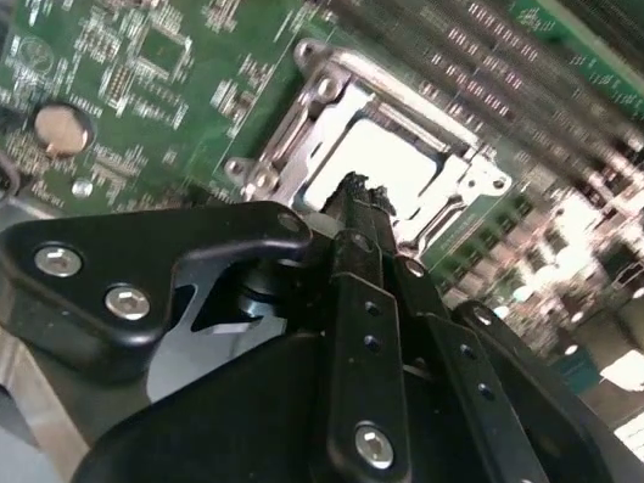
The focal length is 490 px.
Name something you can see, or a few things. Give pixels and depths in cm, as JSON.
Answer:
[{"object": "chip", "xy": [406, 167], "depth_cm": 19.0}]

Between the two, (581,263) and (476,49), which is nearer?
(476,49)

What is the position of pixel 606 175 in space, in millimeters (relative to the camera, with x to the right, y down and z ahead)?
(113, -26, 190)

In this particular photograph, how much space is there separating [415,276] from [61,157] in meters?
0.159

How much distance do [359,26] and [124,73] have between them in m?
0.090

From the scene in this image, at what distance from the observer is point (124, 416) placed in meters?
0.066

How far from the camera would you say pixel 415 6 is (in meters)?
0.163

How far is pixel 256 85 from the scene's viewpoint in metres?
0.183

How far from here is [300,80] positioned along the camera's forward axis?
0.181m

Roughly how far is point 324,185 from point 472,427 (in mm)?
132

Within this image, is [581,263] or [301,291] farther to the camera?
[581,263]

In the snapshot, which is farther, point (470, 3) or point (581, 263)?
point (581, 263)

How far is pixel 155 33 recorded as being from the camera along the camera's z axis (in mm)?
174

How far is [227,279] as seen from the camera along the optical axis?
108mm

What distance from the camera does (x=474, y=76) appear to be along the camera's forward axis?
0.576ft

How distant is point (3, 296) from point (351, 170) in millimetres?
141

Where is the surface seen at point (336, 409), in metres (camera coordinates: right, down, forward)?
(0.002, 0.023, 0.066)

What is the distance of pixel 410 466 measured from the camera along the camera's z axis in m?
0.063
